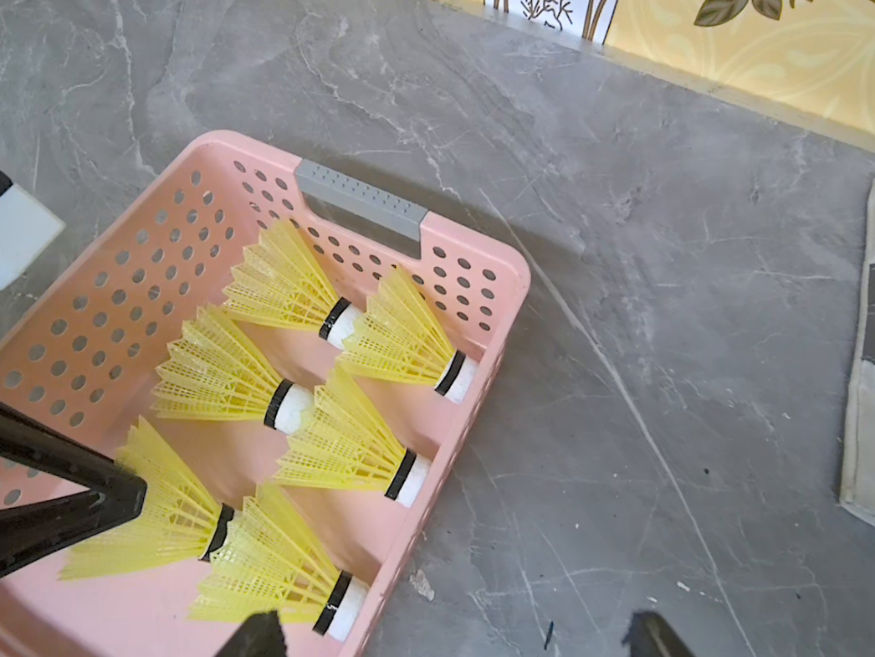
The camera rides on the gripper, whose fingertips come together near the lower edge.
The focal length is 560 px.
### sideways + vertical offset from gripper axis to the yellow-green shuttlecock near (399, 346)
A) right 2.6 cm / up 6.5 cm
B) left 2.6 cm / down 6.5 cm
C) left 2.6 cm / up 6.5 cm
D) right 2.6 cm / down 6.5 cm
B

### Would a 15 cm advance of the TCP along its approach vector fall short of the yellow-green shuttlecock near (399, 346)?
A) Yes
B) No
A

